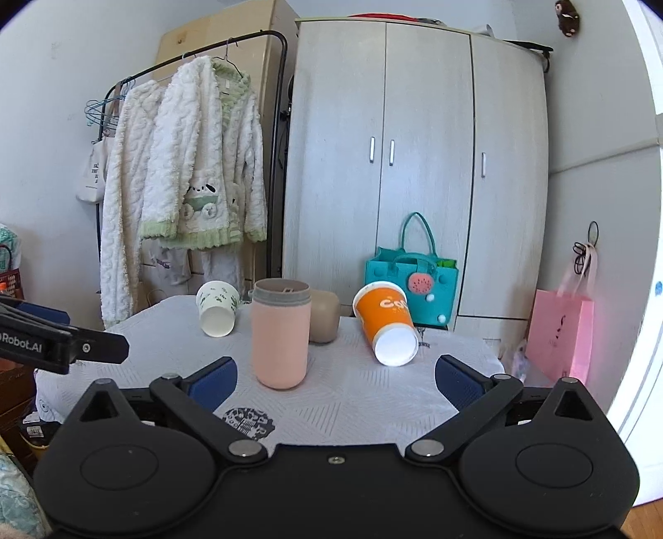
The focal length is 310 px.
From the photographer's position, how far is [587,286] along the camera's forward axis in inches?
27.75

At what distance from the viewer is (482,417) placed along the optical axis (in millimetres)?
65

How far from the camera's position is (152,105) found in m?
0.803

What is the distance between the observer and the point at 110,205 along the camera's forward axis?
0.797 m

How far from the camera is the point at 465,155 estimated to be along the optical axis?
3.306 feet

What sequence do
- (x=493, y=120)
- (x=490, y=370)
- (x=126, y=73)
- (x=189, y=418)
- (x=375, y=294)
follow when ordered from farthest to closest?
(x=126, y=73) > (x=493, y=120) > (x=375, y=294) > (x=490, y=370) > (x=189, y=418)

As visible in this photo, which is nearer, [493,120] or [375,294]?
[375,294]

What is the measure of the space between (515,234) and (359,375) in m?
1.023

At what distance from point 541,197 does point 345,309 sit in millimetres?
937

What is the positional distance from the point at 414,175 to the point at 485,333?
2.292 feet

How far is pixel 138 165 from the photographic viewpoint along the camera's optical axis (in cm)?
84.6

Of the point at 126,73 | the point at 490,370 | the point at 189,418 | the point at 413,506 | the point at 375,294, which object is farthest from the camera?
the point at 126,73

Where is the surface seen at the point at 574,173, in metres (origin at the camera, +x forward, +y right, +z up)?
(0.812, 0.877, 0.426)

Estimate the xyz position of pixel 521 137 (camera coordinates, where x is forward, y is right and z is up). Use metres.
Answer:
(0.955, 0.746, 0.605)

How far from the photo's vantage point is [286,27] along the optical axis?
1073 mm

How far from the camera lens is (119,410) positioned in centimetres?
6.1

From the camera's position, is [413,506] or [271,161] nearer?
[413,506]

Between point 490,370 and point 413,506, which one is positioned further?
point 490,370

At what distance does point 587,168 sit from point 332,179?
943 mm

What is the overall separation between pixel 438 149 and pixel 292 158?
55.0 cm

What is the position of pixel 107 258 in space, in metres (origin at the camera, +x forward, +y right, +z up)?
(0.828, -0.761, 0.105)

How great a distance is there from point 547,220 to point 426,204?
54.9cm

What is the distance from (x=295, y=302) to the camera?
0.298m
